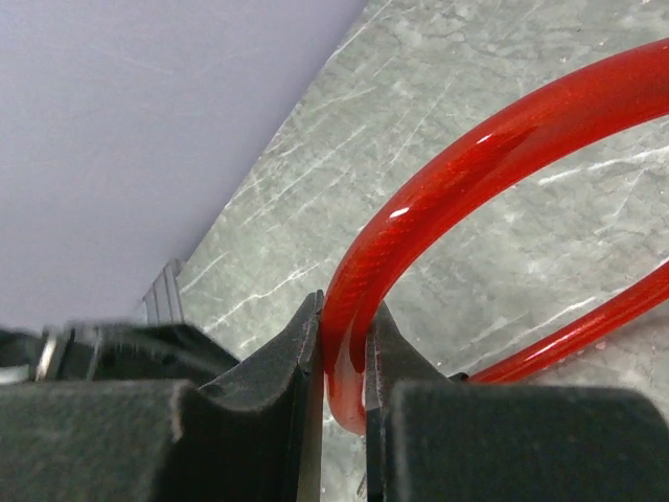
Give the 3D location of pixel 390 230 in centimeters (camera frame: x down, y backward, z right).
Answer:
(-0.4, -9.2, 1.1)

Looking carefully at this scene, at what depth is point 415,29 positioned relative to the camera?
39.9cm

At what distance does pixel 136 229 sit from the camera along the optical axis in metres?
0.578

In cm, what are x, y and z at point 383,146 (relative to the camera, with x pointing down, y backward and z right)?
(-8.8, -38.2, 4.2)

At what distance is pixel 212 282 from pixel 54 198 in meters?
0.195

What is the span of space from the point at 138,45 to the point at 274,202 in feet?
0.654

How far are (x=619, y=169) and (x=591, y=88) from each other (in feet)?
0.640

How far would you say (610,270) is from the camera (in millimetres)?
222

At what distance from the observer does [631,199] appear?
0.736 ft

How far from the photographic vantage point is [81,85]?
1.509 ft

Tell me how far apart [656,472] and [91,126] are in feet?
1.812

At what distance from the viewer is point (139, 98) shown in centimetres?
48.5

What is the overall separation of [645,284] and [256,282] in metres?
0.348

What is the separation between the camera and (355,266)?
0.099 m

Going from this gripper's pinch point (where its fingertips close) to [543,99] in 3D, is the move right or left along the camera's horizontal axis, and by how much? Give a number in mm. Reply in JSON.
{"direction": "right", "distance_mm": 31}

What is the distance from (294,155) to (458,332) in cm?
28.3

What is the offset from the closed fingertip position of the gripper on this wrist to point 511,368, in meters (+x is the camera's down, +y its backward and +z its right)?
(0.044, -0.083, 0.088)

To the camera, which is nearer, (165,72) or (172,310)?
(165,72)

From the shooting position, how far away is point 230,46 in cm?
47.9

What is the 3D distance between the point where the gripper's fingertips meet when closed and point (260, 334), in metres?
0.296

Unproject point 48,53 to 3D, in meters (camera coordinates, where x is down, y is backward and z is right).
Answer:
(-0.183, -0.436, -0.264)

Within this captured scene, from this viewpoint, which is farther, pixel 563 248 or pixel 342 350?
pixel 563 248

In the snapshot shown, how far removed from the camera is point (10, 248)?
54.0cm

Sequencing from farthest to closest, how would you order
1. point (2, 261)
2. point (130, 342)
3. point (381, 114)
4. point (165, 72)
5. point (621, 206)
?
point (2, 261) > point (165, 72) > point (381, 114) > point (621, 206) > point (130, 342)

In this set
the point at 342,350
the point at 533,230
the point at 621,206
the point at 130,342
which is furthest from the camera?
the point at 533,230

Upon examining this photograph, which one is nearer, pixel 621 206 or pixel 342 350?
pixel 342 350

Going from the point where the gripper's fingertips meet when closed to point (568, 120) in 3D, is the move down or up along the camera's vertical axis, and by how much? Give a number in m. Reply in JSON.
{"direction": "up", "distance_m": 0.040}
